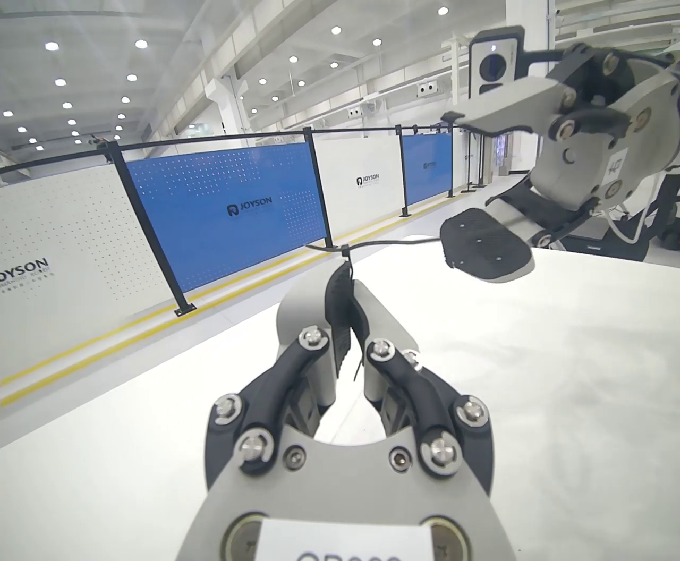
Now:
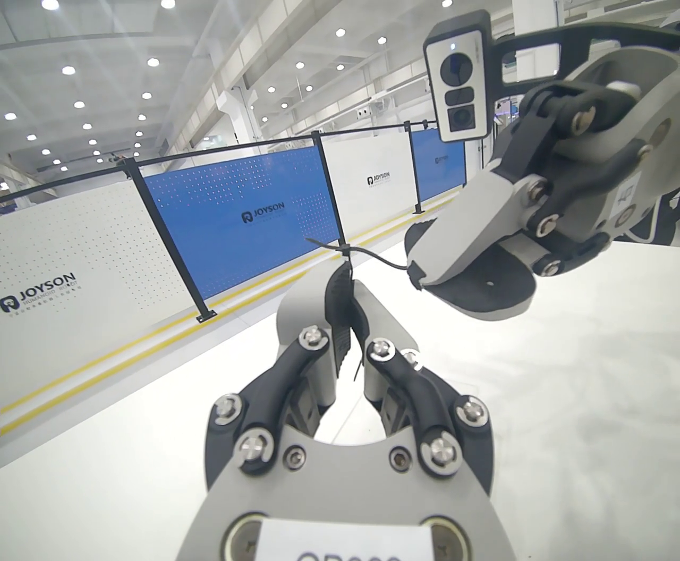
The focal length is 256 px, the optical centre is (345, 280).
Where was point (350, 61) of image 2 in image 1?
[344, 60]
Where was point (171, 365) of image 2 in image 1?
[147, 359]
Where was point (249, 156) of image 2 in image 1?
[236, 148]
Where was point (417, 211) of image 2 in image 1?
[404, 214]
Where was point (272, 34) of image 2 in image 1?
[267, 26]
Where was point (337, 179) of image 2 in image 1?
[326, 177]
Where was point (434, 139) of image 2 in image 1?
[423, 145]
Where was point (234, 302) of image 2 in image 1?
[214, 296]
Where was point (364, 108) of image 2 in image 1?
[356, 108]
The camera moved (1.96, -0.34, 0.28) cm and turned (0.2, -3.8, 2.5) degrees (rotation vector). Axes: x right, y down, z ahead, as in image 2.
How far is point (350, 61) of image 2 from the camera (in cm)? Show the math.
In image 1: (344, 60)
Lens distortion: too large to triangulate
Depth by eye ≈ 483.6 cm
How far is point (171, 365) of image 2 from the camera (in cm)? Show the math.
In image 1: (147, 359)
Lens distortion: too large to triangulate
Depth by eye ≈ 146.6 cm
